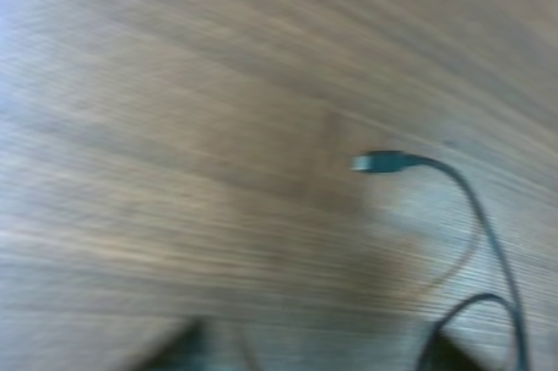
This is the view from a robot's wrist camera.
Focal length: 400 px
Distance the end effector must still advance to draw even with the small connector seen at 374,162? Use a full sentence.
The forward offset of the small connector seen at 374,162 from the gripper's fingertips along the gripper's axis is 14.0 cm.

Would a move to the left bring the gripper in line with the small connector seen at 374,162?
nope

